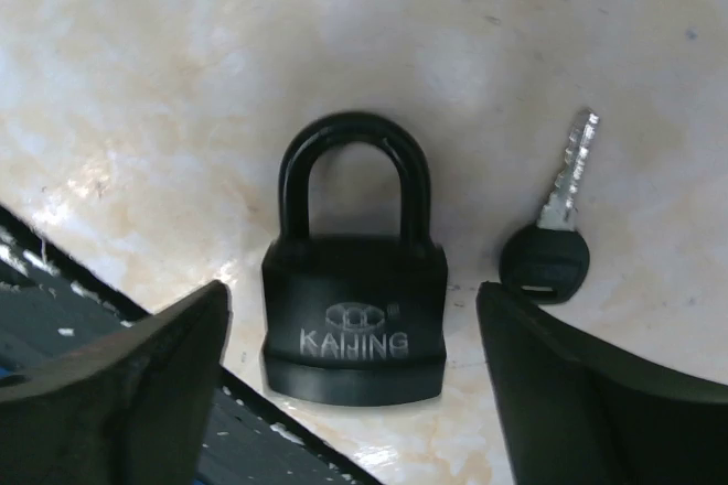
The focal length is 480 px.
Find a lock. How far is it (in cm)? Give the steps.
Location: (352, 286)
Edges: (355, 112), (355, 405)
Size in pixels = 405 − 112 = 293 px
Real size ≈ 8.6 cm
Distance from the camera = focal length × real size / size in pixels = 480 × 8.6 / 293 = 14.1 cm
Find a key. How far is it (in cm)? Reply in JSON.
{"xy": [544, 256], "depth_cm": 14.3}
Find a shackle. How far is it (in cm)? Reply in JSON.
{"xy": [352, 127], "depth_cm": 12.7}
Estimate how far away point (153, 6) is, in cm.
11.7
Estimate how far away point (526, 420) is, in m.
0.11
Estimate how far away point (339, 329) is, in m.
0.14
